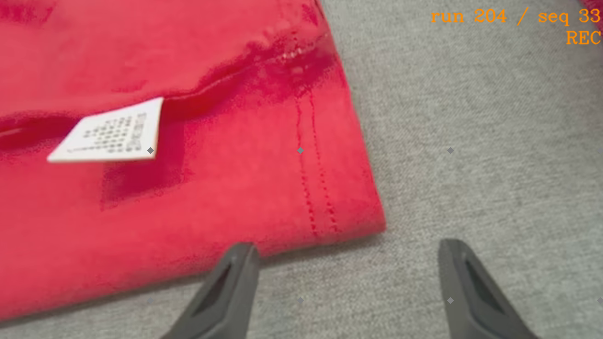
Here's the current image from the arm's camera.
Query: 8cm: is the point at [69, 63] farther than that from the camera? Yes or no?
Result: Yes
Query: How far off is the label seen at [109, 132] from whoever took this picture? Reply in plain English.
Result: About 13.5cm from the camera.
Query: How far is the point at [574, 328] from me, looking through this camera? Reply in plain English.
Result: Estimated at 9.6cm.
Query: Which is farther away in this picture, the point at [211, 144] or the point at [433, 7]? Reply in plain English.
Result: The point at [433, 7], by depth.
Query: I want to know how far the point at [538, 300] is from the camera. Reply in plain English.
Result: Maybe 10.1cm.
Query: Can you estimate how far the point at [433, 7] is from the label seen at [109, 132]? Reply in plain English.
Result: Estimated: 13.4cm.
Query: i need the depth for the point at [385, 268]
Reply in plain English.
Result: The camera is 11.3cm from the point at [385, 268].
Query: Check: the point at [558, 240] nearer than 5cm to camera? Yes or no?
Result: No
